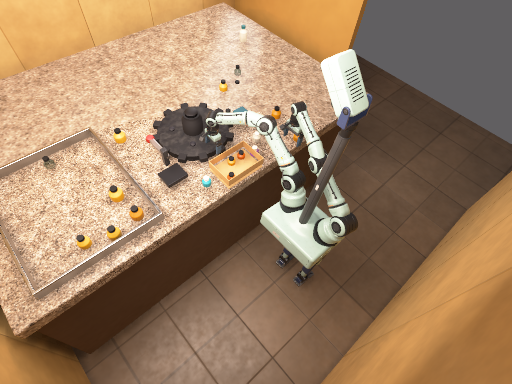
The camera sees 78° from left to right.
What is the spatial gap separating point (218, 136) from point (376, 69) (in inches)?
124.60

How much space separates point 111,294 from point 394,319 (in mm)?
1499

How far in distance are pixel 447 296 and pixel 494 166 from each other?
277.1 cm

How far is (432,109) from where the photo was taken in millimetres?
3688

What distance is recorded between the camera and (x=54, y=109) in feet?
6.783

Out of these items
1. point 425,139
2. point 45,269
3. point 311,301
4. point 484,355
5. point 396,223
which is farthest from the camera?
point 425,139

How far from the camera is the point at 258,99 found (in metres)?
2.248

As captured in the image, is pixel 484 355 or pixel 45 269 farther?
pixel 45 269

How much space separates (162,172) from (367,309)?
1.737 metres

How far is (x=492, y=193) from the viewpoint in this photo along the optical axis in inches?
92.02

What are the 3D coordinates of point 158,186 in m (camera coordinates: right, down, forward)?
(-0.542, -0.031, 1.769)

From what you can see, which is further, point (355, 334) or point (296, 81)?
point (296, 81)

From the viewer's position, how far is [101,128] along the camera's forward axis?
6.548 ft

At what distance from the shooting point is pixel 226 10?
2.949m

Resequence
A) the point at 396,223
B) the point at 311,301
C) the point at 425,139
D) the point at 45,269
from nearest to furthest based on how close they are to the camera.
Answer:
the point at 45,269 → the point at 311,301 → the point at 396,223 → the point at 425,139

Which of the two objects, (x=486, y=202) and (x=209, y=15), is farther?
(x=209, y=15)

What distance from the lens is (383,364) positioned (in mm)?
1151

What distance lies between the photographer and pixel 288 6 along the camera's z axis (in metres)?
2.814

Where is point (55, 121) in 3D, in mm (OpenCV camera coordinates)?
(-1264, -444, 2007)

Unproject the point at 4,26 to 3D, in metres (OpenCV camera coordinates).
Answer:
(-1.695, -1.115, 2.145)

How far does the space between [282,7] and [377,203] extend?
1965 millimetres

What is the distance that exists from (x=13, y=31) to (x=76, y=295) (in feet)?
6.419

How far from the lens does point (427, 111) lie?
3662 millimetres
